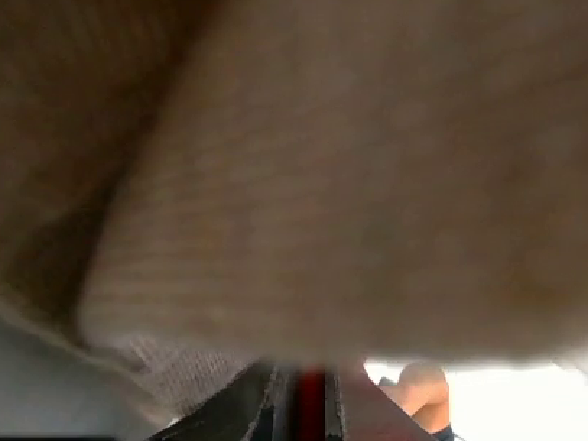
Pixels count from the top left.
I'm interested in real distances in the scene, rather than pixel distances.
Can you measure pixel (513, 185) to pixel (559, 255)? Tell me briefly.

The distance separating pixel (513, 185) and pixel (559, 255) is roughly 1.0 centimetres.

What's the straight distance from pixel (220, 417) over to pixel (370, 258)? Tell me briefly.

The 3D distance between pixel (220, 417) and pixel (370, 258) comes to 3.5 centimetres.

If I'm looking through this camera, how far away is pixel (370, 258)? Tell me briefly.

Measured from the camera, pixel (370, 258) is 7.5 centimetres away.

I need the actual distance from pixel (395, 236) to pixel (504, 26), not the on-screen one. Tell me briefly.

As the crow flies, pixel (395, 236) to pixel (504, 26) is 2.8 centimetres.

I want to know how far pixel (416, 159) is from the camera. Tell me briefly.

The range from the camera to pixel (416, 159) is 7.3 centimetres.

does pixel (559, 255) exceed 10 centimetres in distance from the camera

no

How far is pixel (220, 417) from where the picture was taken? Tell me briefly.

Pixel (220, 417) sits 8.6 centimetres from the camera.

